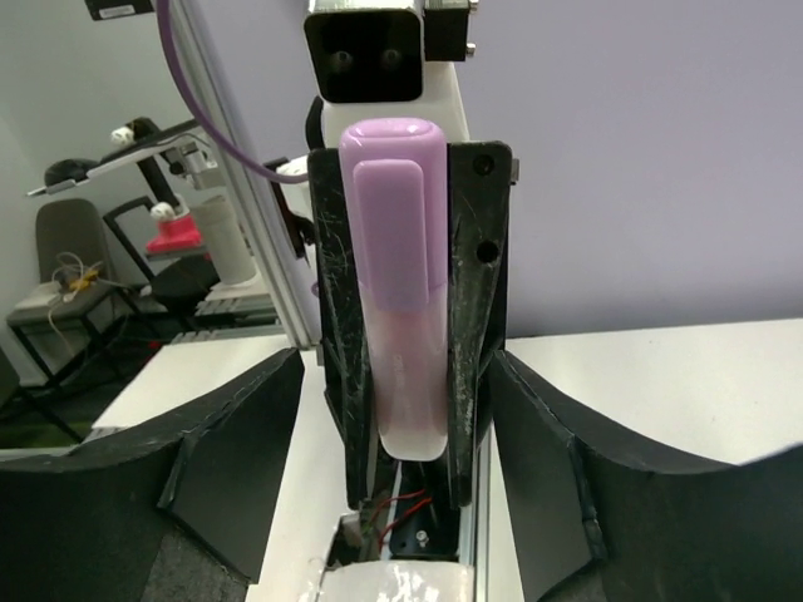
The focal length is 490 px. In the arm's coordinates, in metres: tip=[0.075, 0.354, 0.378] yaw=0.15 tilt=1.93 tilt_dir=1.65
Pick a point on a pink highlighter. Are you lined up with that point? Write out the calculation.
Pink highlighter: at (394, 159)
Going straight down, the gripper lands at: (393, 360)
Error right in the image ≈ 0.013 m
Error up in the image ≈ -0.013 m (measured in the arm's xy plane; from this camera angle, the point appears above the landing spot)
Image right, in the arm's axes = (cos(yaw), sin(yaw)) = (cos(0.15), sin(0.15)) = (0.989, 0.149)
Image up, in the arm's axes = (-sin(yaw), cos(yaw)) = (-0.149, 0.989)
Move = error right × image right + error up × image up = 0.013 × (0.989, 0.149) + (-0.013) × (-0.149, 0.989) = (0.015, -0.011) m
Target = tip + move = (0.075, 0.354) + (0.015, -0.011) = (0.090, 0.343) m
Distance to move = √(0.015² + (-0.011)²) = 0.019 m
Lined up (within 0.02 m)? 0.019 < 0.02, so yes
